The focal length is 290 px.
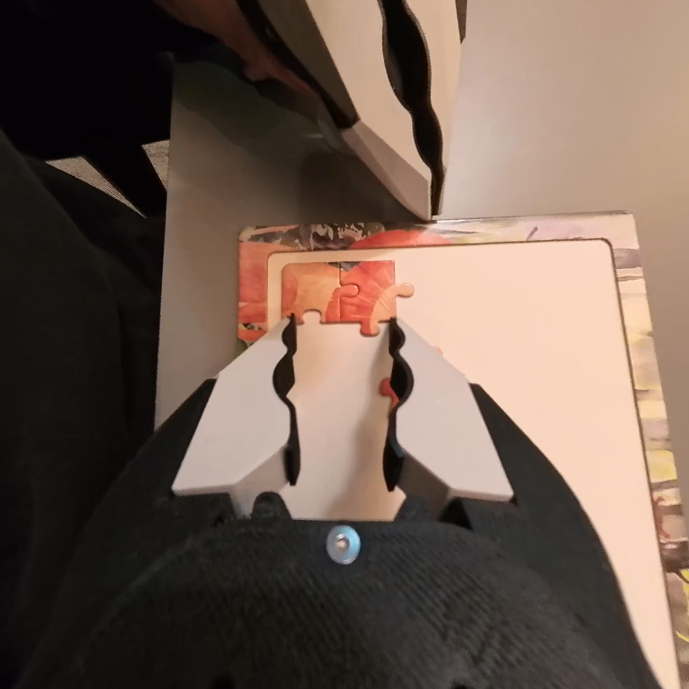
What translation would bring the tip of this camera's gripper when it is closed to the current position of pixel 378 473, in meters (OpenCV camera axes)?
(0.017, 0.080, -0.006)

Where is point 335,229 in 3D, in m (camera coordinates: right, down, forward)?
(-0.005, -0.065, 0.164)

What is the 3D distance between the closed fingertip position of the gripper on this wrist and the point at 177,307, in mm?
94

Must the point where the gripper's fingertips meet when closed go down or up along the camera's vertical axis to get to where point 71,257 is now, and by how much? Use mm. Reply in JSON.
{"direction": "up", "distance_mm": 26}

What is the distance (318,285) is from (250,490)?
0.383 feet

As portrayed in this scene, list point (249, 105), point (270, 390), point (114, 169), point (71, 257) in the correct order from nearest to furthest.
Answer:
point (270, 390) < point (71, 257) < point (249, 105) < point (114, 169)

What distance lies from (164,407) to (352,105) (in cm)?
16.5

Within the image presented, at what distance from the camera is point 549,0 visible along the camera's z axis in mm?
178

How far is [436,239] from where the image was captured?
0.162 metres

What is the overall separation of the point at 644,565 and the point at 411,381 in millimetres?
158

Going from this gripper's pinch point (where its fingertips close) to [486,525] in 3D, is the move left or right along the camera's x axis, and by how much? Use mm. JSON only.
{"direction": "right", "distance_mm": 28}

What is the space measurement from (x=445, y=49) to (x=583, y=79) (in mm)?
121

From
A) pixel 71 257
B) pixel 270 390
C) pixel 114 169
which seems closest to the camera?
pixel 270 390

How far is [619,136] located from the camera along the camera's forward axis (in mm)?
166

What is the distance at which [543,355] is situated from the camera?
152mm

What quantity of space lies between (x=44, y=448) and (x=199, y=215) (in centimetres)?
13.4

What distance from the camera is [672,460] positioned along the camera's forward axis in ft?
0.468

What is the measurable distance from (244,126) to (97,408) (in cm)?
17.5

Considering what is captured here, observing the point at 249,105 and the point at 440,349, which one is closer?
the point at 440,349

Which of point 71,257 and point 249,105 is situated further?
point 249,105

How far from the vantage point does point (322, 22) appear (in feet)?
0.310

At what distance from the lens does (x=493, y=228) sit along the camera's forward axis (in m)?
0.162

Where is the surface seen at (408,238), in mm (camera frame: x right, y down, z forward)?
(36, -60, 162)

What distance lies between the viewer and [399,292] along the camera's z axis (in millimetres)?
159

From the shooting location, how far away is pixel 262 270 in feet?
0.533

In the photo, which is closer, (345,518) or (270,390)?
(270,390)

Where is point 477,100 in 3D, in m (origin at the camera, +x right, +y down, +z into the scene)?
(0.079, -0.145, 0.172)
